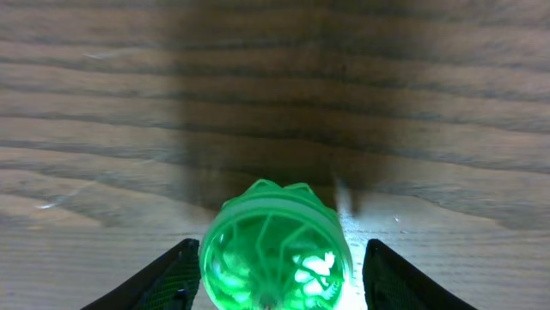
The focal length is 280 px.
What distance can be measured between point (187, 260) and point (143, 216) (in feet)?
0.145

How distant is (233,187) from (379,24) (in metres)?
0.078

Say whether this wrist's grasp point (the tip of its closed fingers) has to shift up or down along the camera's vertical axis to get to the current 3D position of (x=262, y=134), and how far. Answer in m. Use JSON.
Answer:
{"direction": "up", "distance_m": 0.041}

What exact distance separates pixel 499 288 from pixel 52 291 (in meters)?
0.201

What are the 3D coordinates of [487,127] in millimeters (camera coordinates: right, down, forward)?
(75, -10, 98)

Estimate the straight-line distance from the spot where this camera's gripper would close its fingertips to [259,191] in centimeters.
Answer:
2.2

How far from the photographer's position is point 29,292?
0.133 m

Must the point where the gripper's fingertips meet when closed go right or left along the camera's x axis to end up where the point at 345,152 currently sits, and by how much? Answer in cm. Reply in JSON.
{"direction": "right", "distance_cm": 2.6}

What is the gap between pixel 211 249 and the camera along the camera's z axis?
8.9 centimetres

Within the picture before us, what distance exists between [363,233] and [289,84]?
65mm

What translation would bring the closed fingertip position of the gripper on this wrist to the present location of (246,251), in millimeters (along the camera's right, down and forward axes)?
(-9, -4, -8)

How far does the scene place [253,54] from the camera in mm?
97

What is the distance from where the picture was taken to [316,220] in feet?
0.282

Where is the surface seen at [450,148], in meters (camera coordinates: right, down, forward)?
(0.063, -0.003, 0.101)

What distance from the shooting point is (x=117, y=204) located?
0.117 meters

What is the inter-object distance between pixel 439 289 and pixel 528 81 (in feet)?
0.260

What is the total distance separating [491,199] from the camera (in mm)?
105

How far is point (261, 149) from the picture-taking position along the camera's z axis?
106 millimetres

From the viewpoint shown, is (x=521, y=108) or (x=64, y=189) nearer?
(x=521, y=108)

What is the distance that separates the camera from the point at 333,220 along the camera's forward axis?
0.097 meters

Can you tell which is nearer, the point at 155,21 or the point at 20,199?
the point at 155,21

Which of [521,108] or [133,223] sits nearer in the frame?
[521,108]

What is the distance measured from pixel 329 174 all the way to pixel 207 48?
0.063 metres

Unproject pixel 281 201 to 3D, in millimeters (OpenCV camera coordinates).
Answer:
(1, 15, 89)

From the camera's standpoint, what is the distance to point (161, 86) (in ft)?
0.335
